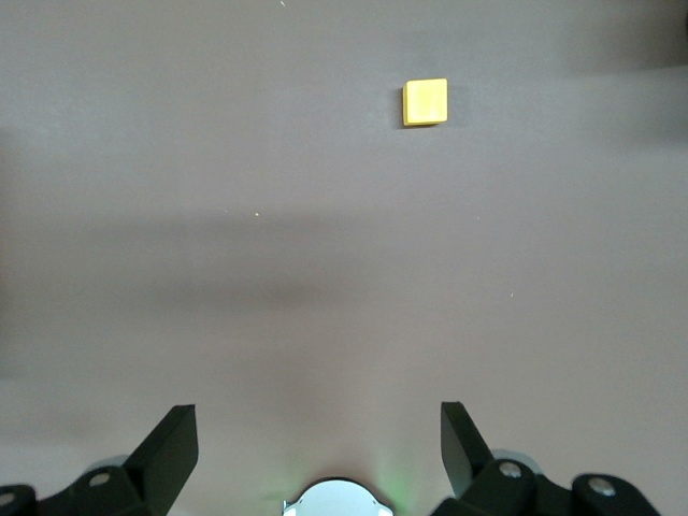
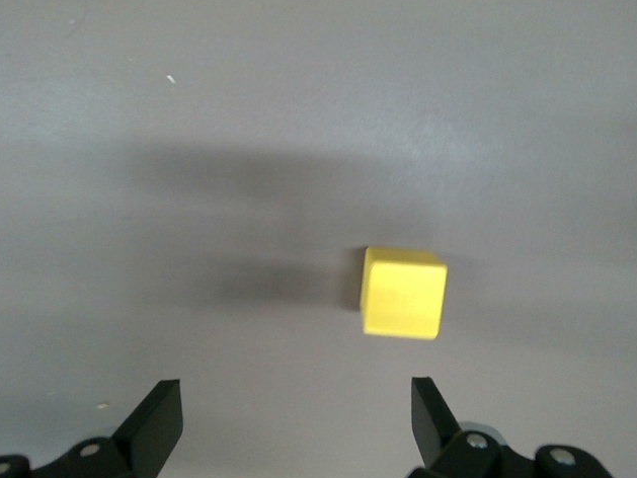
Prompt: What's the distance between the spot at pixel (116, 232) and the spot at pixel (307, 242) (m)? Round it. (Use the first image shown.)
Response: Roughly 0.28 meters in a straight line.

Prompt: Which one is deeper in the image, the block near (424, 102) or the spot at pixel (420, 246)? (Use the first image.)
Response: The spot at pixel (420, 246).

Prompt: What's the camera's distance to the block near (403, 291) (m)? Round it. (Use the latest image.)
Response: Maybe 0.25 meters.

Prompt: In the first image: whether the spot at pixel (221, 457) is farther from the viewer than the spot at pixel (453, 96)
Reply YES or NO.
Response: YES

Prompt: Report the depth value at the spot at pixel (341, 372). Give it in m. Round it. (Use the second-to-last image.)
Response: 0.65 meters.

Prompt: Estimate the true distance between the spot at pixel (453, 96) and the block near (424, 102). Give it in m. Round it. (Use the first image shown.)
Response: Looks like 0.06 meters.

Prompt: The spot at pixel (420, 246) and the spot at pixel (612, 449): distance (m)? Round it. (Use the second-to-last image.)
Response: Roughly 0.47 meters in a straight line.

